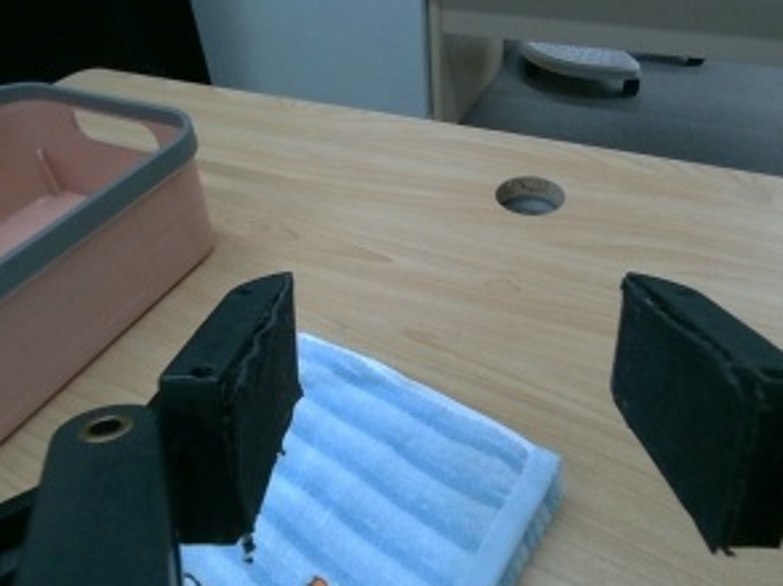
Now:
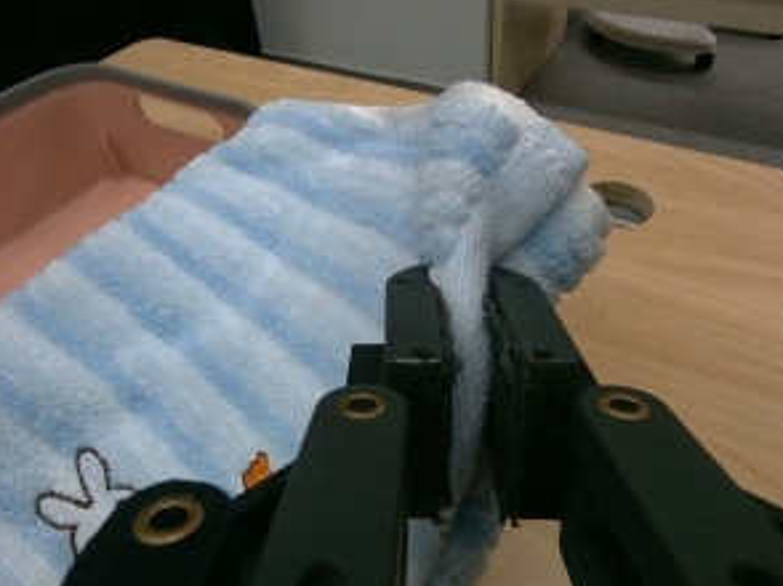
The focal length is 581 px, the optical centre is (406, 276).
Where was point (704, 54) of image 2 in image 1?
[631, 80]
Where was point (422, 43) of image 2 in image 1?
[364, 76]
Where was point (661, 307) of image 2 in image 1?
[570, 281]
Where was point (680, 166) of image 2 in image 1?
[588, 161]
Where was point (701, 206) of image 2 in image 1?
[607, 194]
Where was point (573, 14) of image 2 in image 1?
[509, 48]
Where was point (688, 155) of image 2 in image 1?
[596, 152]
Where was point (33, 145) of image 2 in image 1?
out of view
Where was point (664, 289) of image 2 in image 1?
[573, 265]
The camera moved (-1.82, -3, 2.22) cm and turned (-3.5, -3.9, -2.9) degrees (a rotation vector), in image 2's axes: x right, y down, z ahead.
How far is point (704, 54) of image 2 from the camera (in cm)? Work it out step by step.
Match in image 1: (631, 80)
Lens distortion: small
Without the rotation = (631, 80) rotated by (3.5, 3.9, 2.9) degrees = (695, 46)
Shift in x = 695 - 704 = -9 px, too small to triangulate
Estimated depth ~ 164.2 cm
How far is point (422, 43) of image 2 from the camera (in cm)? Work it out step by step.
Match in image 1: (364, 76)
Lens distortion: small
Without the rotation = (364, 76) rotated by (3.5, 3.9, 2.9) degrees = (414, 35)
Shift in x = 414 - 422 = -8 px, too small to triangulate
Estimated depth ~ 150.9 cm
